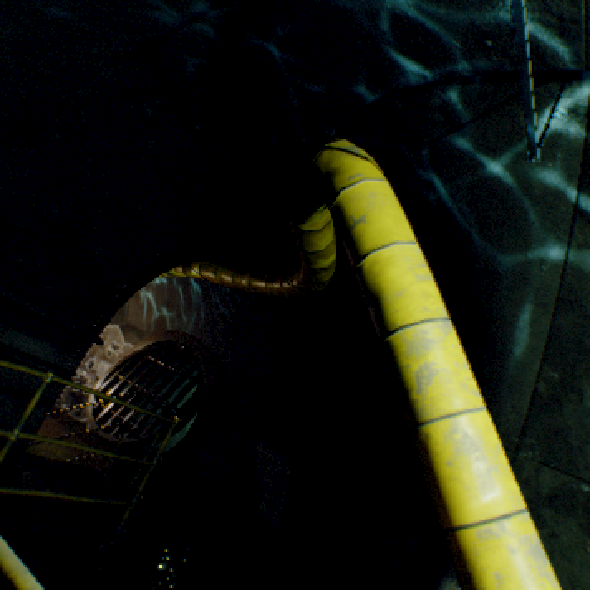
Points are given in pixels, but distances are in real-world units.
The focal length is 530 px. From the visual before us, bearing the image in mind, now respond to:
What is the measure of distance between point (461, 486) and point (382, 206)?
157 centimetres

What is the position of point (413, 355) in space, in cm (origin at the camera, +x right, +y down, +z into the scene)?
(61, 31, 278)

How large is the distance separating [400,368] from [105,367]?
1119 centimetres

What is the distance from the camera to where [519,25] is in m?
1.88

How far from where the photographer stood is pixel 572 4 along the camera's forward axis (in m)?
2.20

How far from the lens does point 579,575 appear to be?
3.19 meters

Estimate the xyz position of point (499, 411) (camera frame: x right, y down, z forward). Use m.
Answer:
(1.36, 0.78, 3.64)

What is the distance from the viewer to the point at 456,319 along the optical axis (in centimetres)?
414

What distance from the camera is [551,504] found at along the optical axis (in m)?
3.37

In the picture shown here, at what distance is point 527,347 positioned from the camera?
11.6ft

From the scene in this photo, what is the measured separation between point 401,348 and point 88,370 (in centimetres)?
1163

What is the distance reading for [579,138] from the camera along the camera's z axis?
112 inches

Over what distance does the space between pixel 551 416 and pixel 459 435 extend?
1.18 meters

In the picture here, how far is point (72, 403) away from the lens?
12.7 metres

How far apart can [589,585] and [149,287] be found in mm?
10617

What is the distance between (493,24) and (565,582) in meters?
3.08

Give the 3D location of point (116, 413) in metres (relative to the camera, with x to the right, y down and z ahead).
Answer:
(-3.67, 2.41, 10.77)

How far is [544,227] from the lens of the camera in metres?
3.25
